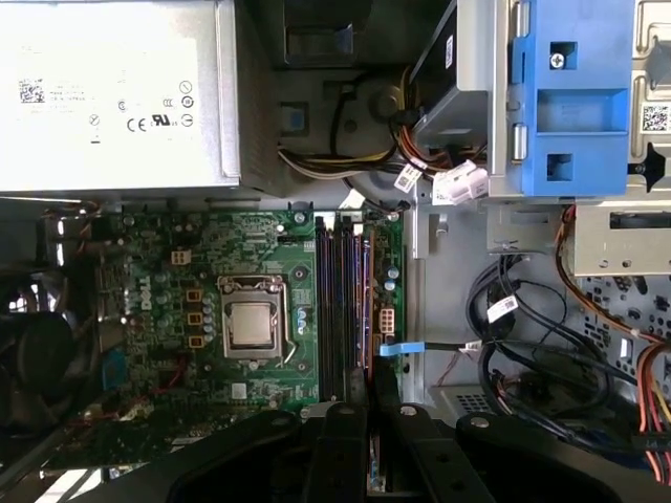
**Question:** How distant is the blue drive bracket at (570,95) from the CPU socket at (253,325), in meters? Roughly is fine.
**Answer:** Roughly 0.25m.

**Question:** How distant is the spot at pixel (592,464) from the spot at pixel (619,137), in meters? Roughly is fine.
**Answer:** Roughly 0.13m.

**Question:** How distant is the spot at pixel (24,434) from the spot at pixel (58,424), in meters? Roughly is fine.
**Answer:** Roughly 0.03m.

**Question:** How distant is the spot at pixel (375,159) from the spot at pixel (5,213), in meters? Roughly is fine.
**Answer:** Roughly 0.24m.

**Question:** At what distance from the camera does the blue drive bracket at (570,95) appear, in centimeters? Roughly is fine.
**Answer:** Somewhere near 17cm.

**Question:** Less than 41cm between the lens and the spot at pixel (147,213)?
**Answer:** yes

